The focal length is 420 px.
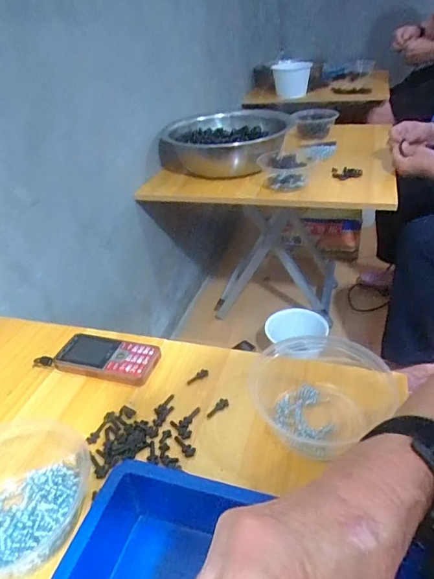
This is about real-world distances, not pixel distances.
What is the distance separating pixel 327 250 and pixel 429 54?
2.539 feet

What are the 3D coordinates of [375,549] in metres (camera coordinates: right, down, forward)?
(0.073, 0.119, 0.195)

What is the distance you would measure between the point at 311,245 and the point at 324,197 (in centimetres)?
71.9

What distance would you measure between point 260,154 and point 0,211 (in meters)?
0.593

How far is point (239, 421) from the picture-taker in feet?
1.493

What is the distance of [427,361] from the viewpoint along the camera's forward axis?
1.038 meters

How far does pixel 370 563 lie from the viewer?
19.2cm

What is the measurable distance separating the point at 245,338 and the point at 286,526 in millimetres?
1226

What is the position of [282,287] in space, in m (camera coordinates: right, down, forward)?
(0.233, -0.006, 1.519)

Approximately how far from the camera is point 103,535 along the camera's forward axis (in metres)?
0.342

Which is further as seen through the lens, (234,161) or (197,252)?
(197,252)

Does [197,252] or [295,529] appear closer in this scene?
[295,529]

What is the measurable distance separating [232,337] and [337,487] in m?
1.194

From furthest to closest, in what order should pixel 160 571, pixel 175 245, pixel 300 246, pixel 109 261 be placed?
1. pixel 300 246
2. pixel 175 245
3. pixel 109 261
4. pixel 160 571

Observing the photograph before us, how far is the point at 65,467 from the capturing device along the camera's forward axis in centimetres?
39.9

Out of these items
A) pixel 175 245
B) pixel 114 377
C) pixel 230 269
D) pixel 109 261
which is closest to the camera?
pixel 114 377

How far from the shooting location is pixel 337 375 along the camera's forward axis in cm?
49.1

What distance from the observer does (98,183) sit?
3.063ft

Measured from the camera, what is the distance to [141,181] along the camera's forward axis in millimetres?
1124

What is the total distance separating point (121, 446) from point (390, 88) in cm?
177.1

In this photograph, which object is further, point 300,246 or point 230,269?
point 300,246

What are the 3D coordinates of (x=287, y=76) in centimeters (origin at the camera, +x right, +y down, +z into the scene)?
(34.4, -103.4, 205.9)

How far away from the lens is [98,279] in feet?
3.137
